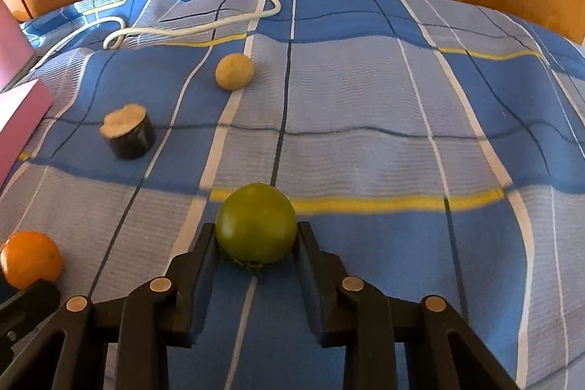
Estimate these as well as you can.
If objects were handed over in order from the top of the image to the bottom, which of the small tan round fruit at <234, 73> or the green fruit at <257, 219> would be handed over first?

The small tan round fruit.

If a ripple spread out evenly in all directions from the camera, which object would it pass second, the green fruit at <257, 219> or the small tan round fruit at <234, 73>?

The small tan round fruit.

